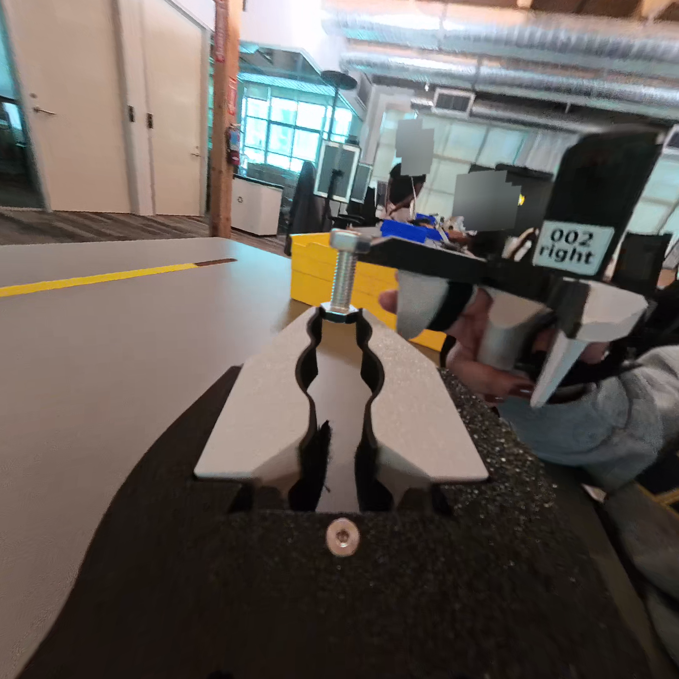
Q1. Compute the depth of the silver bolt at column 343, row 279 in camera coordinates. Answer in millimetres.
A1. 128 mm

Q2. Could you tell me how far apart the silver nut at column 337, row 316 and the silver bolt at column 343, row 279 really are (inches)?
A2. 0.7 in

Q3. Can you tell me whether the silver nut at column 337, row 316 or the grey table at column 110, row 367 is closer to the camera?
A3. the silver nut

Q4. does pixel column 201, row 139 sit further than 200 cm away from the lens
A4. yes

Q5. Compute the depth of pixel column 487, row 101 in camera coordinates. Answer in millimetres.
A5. 4999 mm

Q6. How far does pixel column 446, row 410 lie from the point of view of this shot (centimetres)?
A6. 7.9 cm

